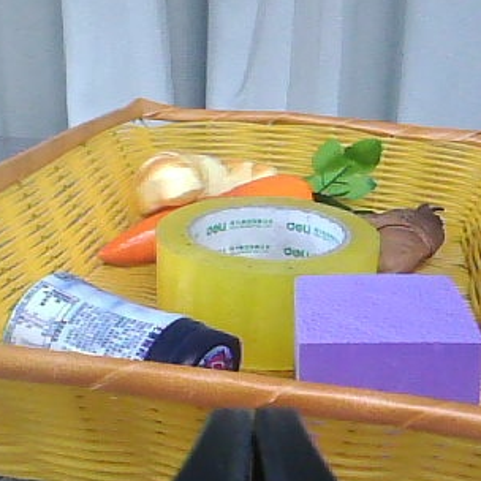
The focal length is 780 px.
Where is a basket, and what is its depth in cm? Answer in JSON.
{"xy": [114, 429], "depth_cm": 23.6}
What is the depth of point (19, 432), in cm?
24.8
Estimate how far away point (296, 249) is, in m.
0.42
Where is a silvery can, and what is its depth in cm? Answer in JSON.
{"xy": [117, 329], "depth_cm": 28.0}
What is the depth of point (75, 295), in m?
0.29
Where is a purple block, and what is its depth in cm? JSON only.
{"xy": [386, 333], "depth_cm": 25.8}
